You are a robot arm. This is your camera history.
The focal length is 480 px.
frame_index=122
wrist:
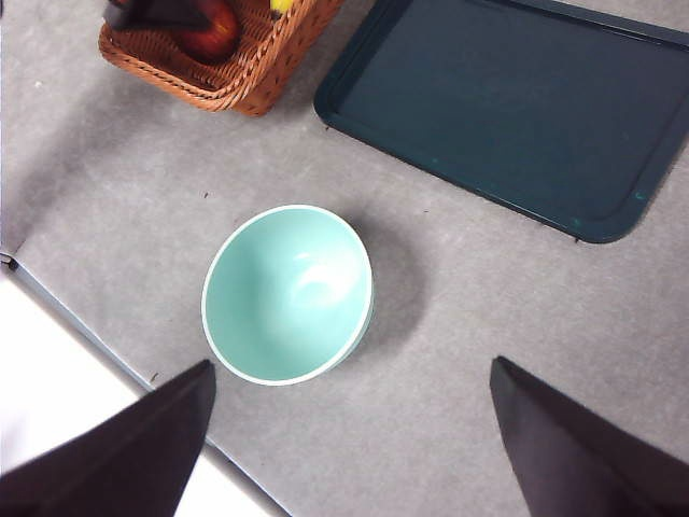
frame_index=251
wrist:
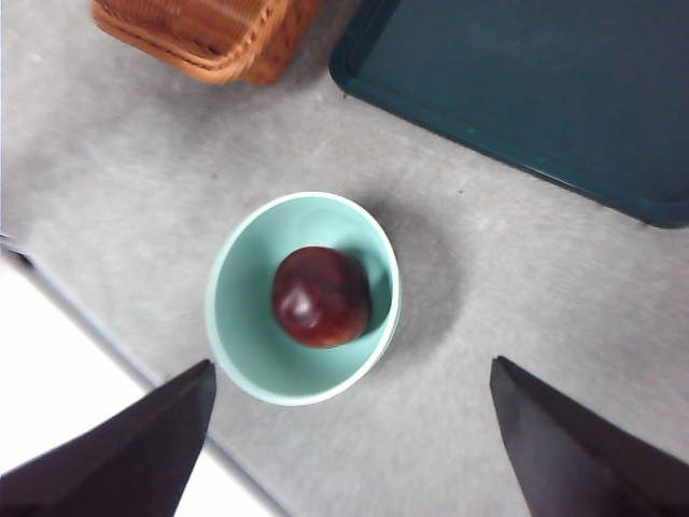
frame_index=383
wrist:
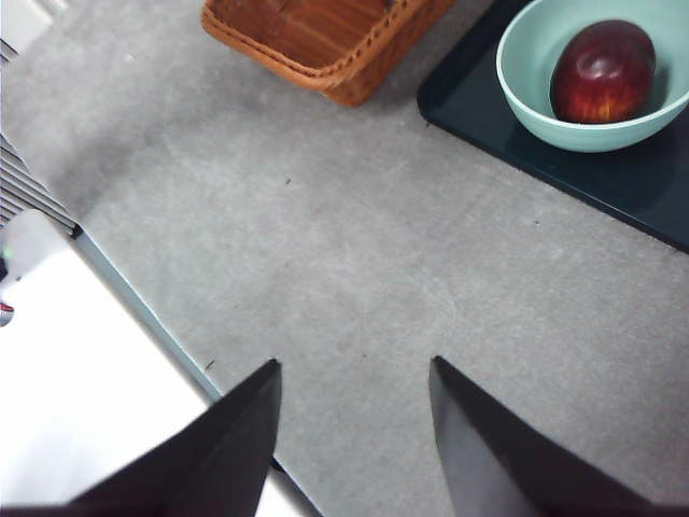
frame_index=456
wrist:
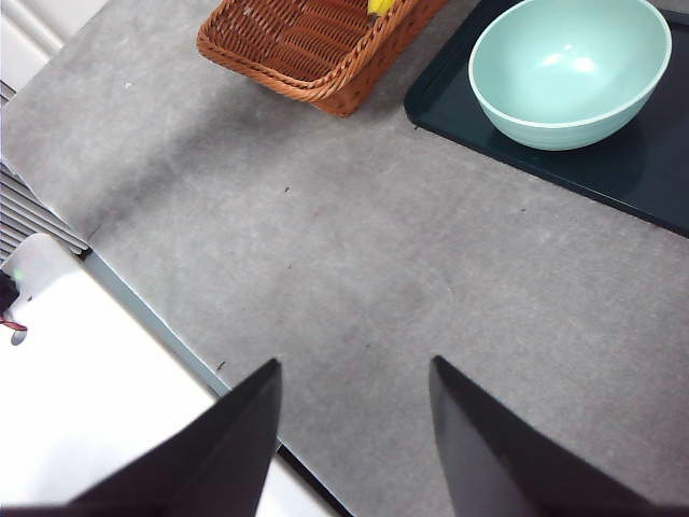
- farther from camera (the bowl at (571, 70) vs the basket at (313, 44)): the basket
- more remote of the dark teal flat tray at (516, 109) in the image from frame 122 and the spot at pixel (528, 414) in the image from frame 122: the dark teal flat tray at (516, 109) in the image from frame 122
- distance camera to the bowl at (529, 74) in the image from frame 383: 13.4 inches
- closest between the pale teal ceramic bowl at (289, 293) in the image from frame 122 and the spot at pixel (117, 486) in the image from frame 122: the spot at pixel (117, 486) in the image from frame 122
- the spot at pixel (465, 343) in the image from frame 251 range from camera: 11.3 inches
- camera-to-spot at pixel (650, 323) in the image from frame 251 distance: 10.1 inches
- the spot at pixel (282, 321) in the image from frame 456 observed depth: 14.4 inches
